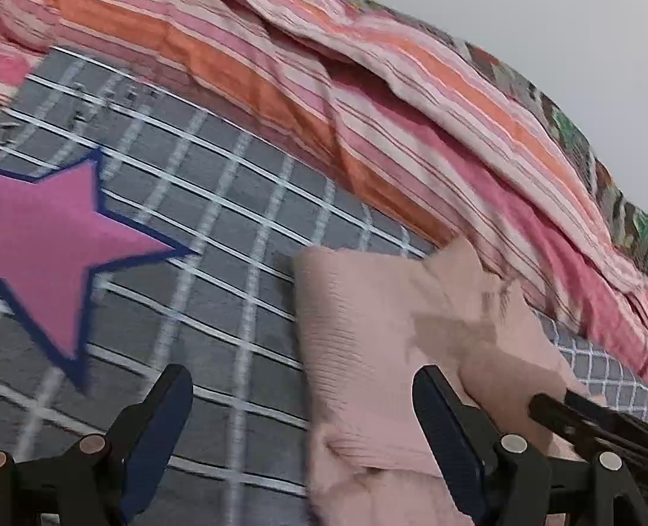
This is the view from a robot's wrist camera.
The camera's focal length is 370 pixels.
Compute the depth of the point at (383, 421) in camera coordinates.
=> 17.1 centimeters
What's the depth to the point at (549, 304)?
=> 41.0 centimeters
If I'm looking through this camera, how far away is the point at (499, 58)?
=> 48.2 centimeters
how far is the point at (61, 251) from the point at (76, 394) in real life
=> 8.5 centimeters
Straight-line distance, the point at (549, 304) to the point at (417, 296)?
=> 24.7 centimeters
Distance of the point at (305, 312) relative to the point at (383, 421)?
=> 7.7 centimeters
